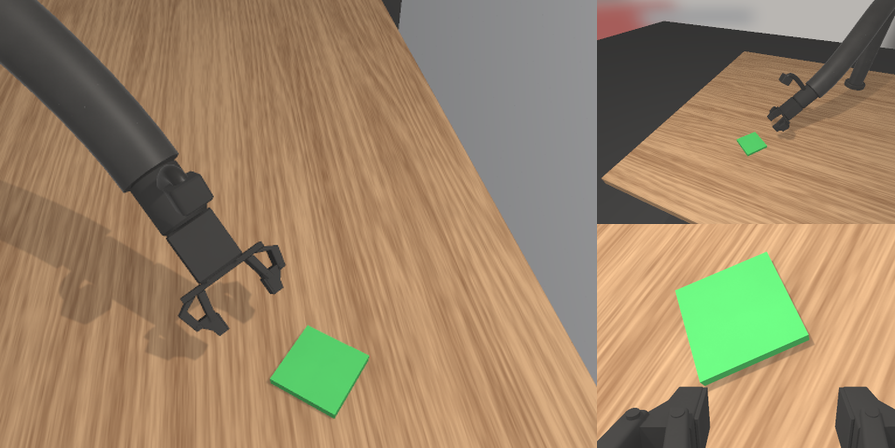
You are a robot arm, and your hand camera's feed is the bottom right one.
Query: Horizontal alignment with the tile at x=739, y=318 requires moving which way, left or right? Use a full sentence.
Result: To grasp the tile at x=739, y=318, the jaws have to slide left.
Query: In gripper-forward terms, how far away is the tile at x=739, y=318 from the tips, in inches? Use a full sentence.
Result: Depth-wise, along the approach, the tile at x=739, y=318 lies in front of the fingers by 3.1 in.
